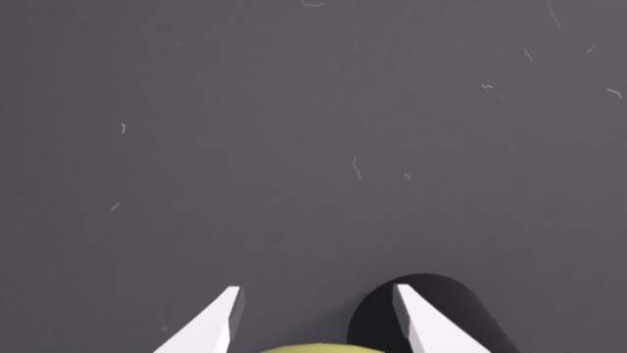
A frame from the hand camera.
wrist frame vert delta from the gripper axis to pixel 2,39 (mm): up by 79
fingertips to pixel 524,264 (mm): 115
gap fingertips pixel 164,278 (mm): 95
pixel 2,39 lateral offset from jaws (mm): left by 126
pixel 2,39 camera distance (mm): 159
